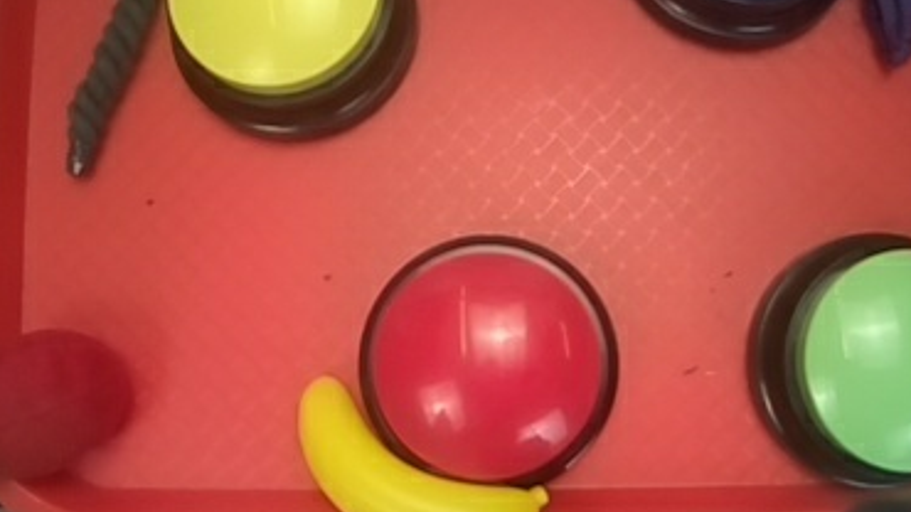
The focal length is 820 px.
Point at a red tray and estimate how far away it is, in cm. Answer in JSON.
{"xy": [592, 131], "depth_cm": 28.7}
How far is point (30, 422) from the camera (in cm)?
24.2
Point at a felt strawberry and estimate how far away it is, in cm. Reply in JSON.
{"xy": [30, 407], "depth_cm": 24.1}
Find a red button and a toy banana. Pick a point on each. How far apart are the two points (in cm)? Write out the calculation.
Red button: pixel (491, 355), depth ≈ 24.1 cm
Toy banana: pixel (409, 488), depth ≈ 25.1 cm
Gap in the image plane ≈ 4.9 cm
Depth gap = 25.1 - 24.1 = 1.0 cm
Straight-line distance = sqrt(gap in the image plane^2 + depth gap^2) = sqrt(4.9^2 + 1.0^2) = 5.0 cm
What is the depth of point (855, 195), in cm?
29.1
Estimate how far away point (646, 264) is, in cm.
28.6
